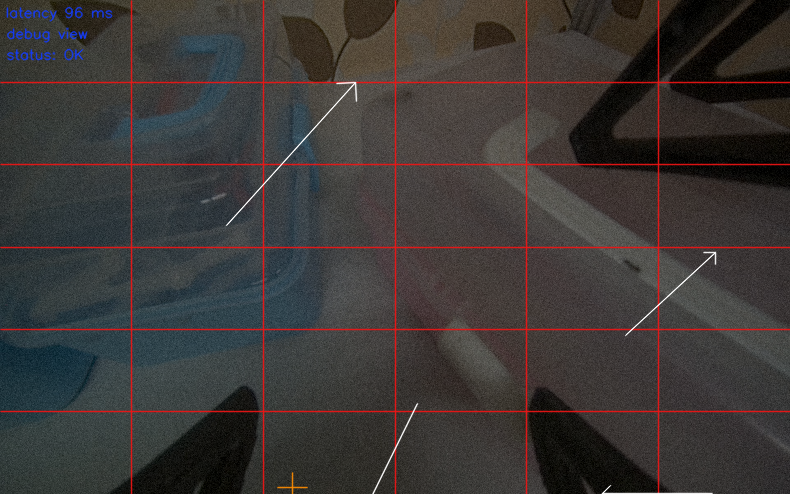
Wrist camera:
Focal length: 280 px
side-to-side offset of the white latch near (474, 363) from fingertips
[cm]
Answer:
Right: 3.4 centimetres
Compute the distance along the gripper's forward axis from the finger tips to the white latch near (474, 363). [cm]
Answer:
2.1 centimetres
